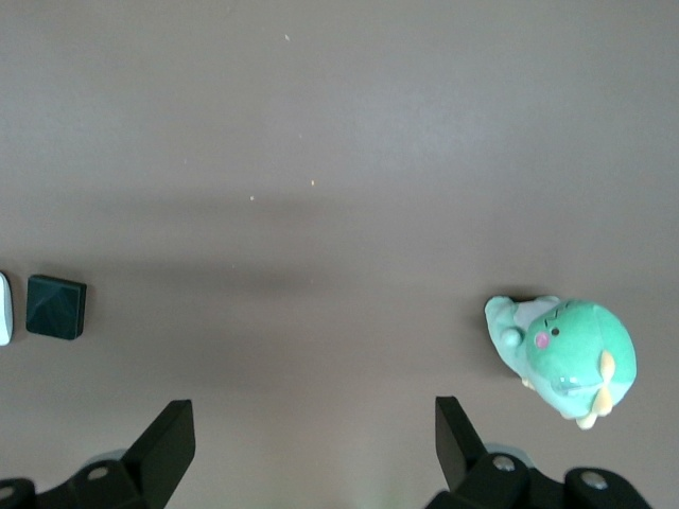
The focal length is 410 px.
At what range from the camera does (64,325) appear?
1.876ft

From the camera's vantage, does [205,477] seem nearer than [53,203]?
No

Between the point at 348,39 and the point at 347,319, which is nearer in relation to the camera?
the point at 348,39

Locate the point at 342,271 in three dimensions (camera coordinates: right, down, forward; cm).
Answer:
(0.0, 2.2, 56.6)

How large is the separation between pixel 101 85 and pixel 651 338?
32.40 inches

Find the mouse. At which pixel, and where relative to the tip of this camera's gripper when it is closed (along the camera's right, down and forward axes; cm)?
[3,308], offset (-46.5, 1.3, 40.8)

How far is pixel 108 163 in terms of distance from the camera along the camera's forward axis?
0.538 meters

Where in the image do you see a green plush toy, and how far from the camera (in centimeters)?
(568, 357), 40.9 centimeters

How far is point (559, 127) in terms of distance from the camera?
0.518m

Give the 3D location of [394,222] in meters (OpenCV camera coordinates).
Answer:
(0.070, -0.045, 0.549)

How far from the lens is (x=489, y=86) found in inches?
20.03

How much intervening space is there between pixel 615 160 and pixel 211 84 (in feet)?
1.728

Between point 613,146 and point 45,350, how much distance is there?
0.840m

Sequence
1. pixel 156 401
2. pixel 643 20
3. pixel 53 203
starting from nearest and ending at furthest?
pixel 643 20
pixel 53 203
pixel 156 401

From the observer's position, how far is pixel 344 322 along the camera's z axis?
22.94 inches

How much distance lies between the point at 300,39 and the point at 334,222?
0.229 meters

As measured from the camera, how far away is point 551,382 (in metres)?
0.423

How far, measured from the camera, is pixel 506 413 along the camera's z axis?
0.612 metres

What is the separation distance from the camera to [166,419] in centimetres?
14.0
